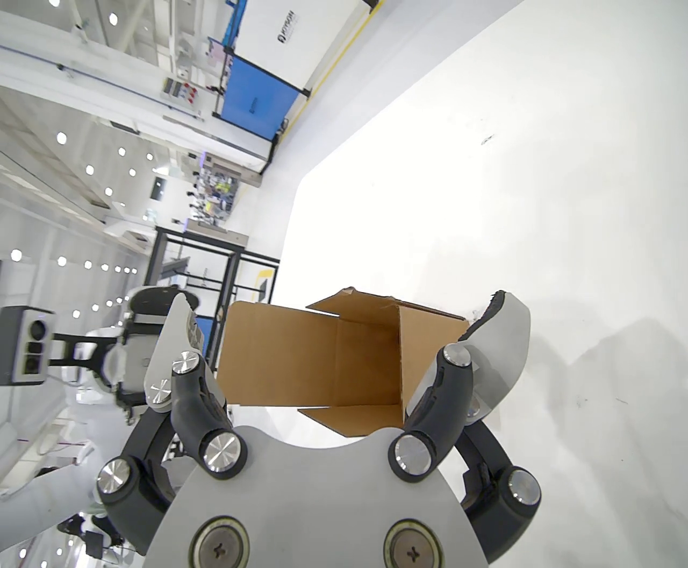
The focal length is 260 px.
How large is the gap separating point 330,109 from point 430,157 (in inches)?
109.81

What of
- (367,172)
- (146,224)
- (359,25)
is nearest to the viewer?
(367,172)

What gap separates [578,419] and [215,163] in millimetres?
5107

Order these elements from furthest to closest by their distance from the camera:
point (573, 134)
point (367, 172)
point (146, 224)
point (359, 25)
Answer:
1. point (146, 224)
2. point (359, 25)
3. point (367, 172)
4. point (573, 134)

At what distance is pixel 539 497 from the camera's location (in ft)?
0.198

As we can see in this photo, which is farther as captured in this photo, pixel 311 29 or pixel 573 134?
pixel 311 29

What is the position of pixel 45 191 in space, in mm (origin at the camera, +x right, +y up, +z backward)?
(-4320, 1289, -3656)

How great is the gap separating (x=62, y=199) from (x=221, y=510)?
5.960 metres

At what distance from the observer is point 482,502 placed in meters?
0.065

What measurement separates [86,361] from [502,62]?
20.69 inches

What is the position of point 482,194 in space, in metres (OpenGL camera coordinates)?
(0.138, 0.074, -0.227)

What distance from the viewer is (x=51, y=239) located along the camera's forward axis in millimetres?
4110

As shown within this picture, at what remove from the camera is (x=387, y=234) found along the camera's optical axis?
34.1cm

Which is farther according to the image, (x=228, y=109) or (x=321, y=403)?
(x=228, y=109)

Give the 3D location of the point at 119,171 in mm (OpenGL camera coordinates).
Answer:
(-3714, 1851, -4415)

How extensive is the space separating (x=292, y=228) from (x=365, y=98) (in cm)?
185.1

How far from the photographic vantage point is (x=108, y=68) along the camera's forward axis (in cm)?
294.0

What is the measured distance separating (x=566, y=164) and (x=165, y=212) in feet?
18.443

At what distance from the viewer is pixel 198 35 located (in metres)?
3.329

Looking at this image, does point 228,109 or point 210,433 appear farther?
point 228,109

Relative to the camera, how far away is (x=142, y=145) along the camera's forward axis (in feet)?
14.859

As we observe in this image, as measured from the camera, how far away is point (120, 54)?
9.764 ft

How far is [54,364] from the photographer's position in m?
0.232
